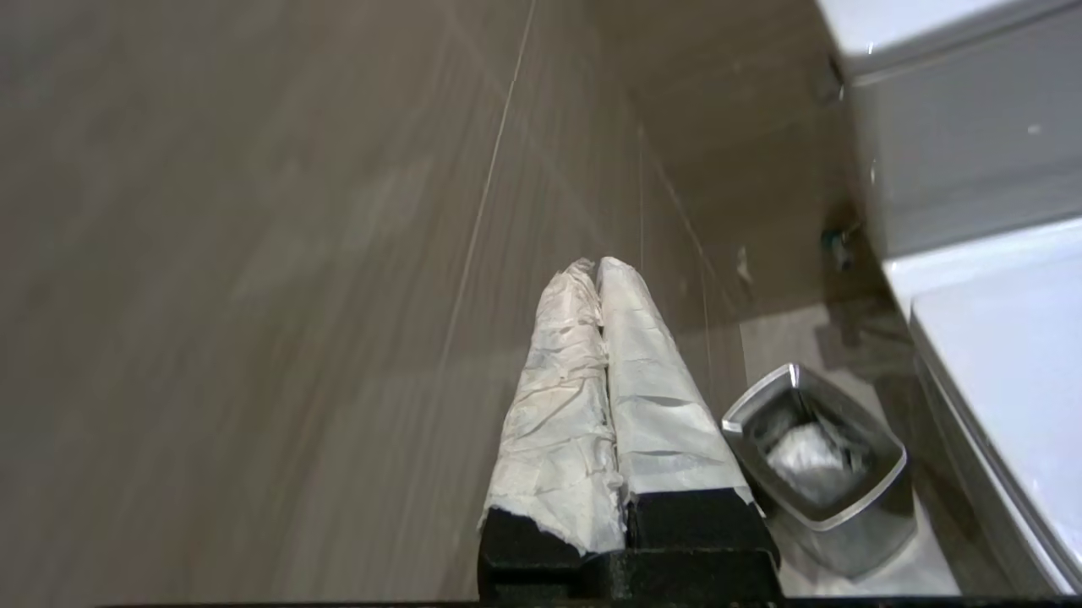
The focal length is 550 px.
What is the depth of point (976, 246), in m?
0.648
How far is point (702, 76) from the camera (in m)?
0.792
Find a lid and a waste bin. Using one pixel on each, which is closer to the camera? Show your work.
Lid: pixel (884, 30), depth ~ 48.2 cm
Waste bin: pixel (821, 454), depth ~ 87.1 cm
Depths: 48.2 < 87.1
Closer: lid
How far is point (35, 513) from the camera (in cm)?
15.8
